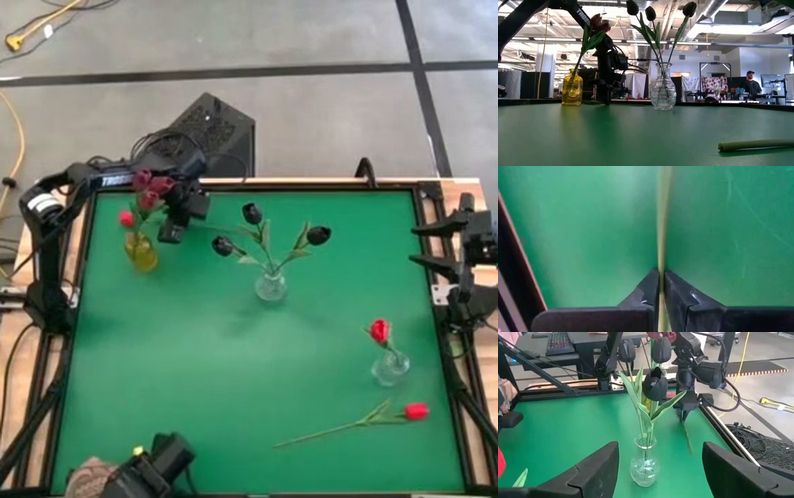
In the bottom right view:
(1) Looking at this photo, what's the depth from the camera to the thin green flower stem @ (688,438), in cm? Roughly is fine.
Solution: 63 centimeters.
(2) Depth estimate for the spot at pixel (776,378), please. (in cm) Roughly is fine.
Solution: 318 centimeters.
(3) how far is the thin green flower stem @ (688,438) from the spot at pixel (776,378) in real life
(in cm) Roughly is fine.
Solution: 332 centimeters.
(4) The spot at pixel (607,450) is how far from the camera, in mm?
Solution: 90 millimeters.
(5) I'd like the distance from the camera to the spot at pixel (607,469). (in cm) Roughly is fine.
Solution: 8 centimeters.
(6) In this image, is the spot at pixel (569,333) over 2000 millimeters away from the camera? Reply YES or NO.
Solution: NO.
